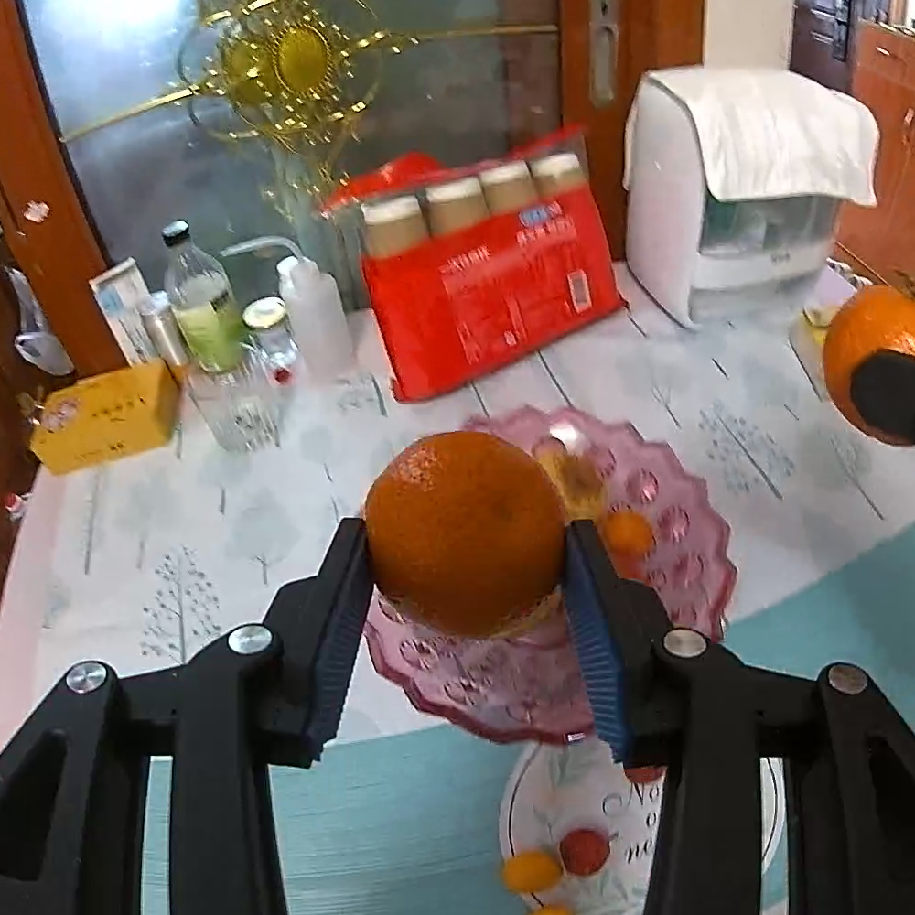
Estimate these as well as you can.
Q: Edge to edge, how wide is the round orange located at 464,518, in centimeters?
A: 4.1 cm
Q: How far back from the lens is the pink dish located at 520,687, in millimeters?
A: 349 mm
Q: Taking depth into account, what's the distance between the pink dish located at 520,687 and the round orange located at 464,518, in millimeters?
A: 305 mm
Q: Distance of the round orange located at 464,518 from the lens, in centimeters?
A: 10.6 cm
